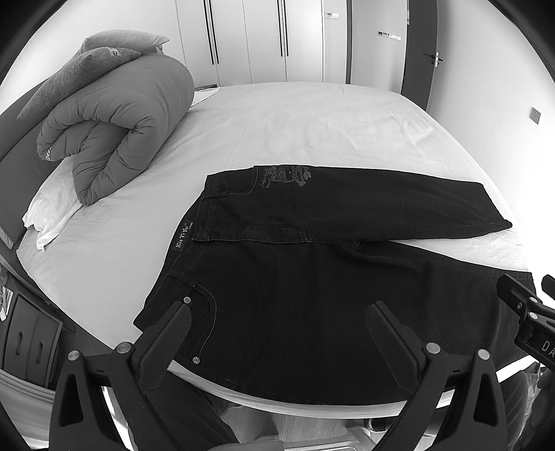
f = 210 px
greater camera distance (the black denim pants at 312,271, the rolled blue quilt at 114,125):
rolled blue quilt
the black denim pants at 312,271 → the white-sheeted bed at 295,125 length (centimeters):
59.7
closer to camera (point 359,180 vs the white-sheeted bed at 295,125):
point 359,180
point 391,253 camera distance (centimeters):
32.5
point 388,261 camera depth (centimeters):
31.7
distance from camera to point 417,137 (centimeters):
63.6
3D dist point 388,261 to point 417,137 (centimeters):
65.3
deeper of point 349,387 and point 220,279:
point 220,279
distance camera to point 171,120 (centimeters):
62.5
